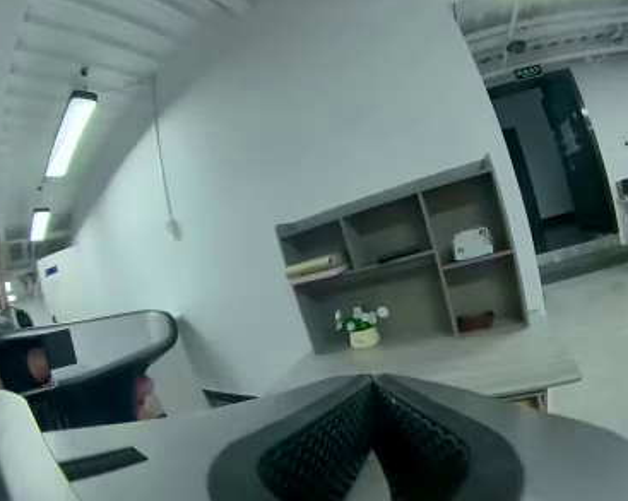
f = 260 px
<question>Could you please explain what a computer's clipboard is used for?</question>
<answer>It temporarily holds text, images or files that you copy or cut so that you can paste them elsewhere.</answer>
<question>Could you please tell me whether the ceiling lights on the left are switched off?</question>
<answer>No, they're lit.</answer>
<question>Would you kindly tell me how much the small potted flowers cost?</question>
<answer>Sorry, the photo can't show that.</answer>
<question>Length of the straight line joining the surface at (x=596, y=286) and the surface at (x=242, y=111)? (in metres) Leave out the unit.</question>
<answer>3.583</answer>
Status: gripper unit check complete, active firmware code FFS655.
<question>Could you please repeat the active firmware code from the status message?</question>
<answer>The active firmware code is FFS655.</answer>
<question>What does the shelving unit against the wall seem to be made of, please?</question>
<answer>It looks like wood or wood-effect board.</answer>
